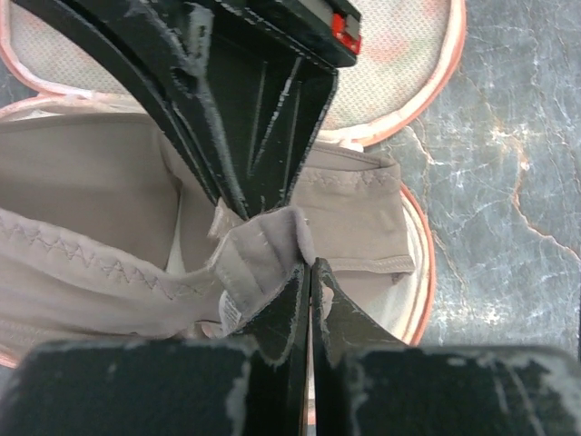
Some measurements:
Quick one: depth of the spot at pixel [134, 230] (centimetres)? It's about 23.0 centimetres away.
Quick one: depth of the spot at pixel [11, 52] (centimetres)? It's about 27.5 centimetres away.
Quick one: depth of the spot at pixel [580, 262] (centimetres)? It's about 25.8 centimetres away.
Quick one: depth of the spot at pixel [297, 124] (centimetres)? It's about 16.0 centimetres away.
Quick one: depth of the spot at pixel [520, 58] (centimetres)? It's about 26.3 centimetres away.
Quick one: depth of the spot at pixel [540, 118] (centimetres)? It's about 26.1 centimetres away.
